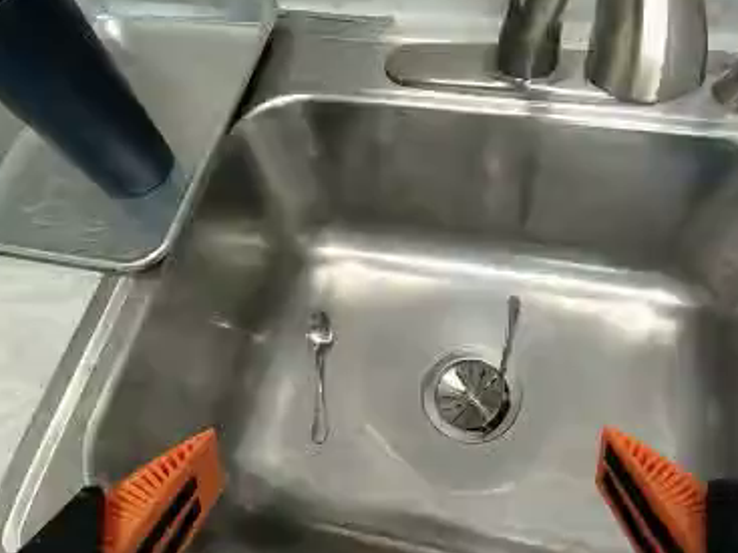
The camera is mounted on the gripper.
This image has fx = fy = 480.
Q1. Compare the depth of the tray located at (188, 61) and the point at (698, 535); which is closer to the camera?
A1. The point at (698, 535).

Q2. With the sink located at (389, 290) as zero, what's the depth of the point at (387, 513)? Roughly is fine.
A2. -12 cm.

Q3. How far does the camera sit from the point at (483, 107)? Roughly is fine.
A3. 46 cm.

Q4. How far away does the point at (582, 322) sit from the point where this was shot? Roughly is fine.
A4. 56 cm.

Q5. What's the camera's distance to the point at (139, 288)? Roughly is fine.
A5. 41 cm.

